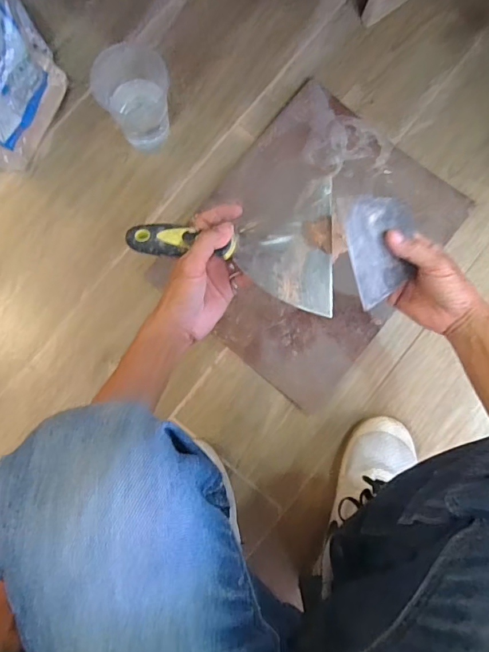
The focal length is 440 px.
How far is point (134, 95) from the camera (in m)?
0.558
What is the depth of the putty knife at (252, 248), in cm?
43.6
